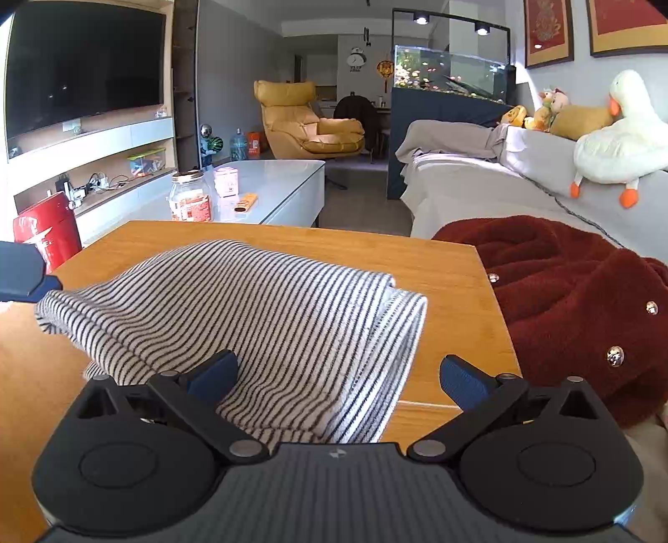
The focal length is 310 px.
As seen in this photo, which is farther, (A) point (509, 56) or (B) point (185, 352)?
(A) point (509, 56)

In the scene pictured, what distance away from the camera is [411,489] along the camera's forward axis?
4.7 cm

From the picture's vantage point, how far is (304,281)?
176mm

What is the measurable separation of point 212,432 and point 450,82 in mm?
2549

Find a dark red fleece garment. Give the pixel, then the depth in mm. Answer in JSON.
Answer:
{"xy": [576, 300], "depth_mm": 237}

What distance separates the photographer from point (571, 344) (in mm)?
208

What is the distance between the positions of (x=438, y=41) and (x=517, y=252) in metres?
4.542

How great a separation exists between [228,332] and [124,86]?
2.707m

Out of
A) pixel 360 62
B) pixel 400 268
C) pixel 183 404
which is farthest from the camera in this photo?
pixel 360 62

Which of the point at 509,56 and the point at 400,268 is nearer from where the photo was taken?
the point at 400,268

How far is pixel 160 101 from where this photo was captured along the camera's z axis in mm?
2098

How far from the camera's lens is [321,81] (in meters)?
5.266

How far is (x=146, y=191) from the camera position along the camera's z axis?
84.58 inches

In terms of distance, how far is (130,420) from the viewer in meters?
0.057

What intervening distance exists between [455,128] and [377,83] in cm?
400.1

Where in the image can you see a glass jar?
(190, 196)

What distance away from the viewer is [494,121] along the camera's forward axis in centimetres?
184.6

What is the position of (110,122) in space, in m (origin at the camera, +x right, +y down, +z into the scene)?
(-1.751, -1.236, 1.674)

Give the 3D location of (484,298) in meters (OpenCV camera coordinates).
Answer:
(0.146, 0.015, 0.286)
